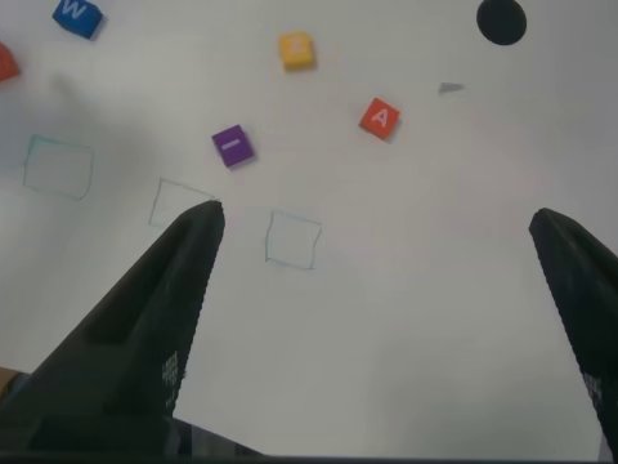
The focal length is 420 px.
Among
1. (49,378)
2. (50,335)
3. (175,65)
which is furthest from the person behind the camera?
(175,65)

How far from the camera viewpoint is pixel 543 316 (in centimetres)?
41.7

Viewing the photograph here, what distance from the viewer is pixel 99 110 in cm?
41.8

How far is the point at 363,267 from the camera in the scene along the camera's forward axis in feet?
1.360

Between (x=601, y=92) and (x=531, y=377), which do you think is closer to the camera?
(x=531, y=377)

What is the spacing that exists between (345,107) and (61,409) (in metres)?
0.401

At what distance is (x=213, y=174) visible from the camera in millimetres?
417

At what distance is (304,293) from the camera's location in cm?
41.0

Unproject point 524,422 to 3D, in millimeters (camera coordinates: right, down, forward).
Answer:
(220, 194, 405)

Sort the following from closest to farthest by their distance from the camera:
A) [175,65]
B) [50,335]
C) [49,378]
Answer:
[49,378], [50,335], [175,65]

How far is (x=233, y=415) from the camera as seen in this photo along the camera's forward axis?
39.5 cm

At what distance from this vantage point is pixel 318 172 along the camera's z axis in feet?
1.385

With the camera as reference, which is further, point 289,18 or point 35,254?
point 289,18

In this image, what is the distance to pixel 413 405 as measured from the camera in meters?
0.402

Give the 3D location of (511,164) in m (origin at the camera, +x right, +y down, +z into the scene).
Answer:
(0.219, -0.073, 0.433)

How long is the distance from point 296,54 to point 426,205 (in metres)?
0.199

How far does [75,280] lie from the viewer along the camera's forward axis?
40.1 cm

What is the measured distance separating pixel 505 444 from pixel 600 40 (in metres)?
0.460

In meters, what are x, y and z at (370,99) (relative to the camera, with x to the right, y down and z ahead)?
(0.065, -0.137, 0.433)

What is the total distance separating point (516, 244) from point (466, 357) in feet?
0.427

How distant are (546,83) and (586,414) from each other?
360 mm

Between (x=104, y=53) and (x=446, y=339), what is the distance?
0.439 metres
